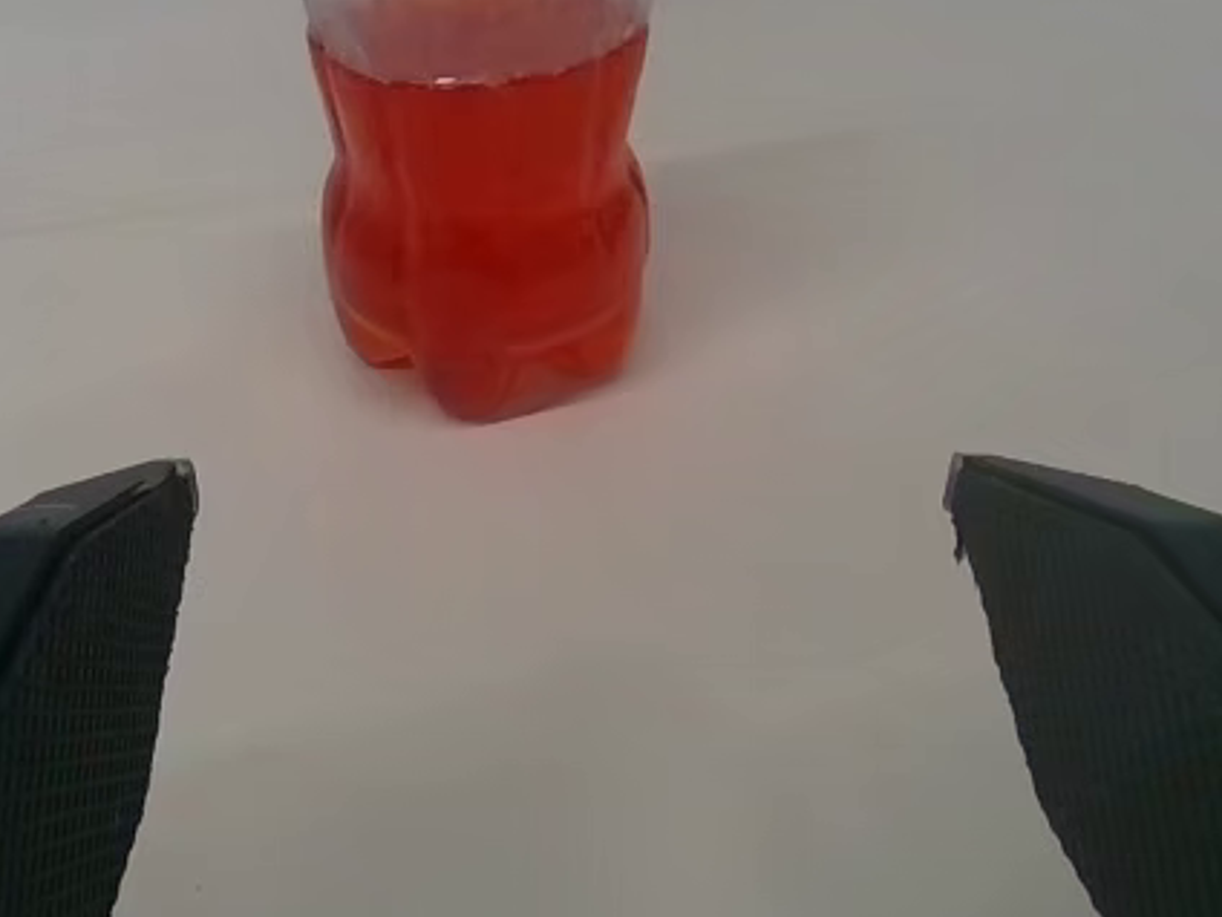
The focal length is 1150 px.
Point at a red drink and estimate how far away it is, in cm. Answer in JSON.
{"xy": [488, 217], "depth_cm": 19.3}
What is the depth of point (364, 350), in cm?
22.7
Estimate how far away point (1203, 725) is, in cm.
6.8
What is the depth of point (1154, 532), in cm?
7.5
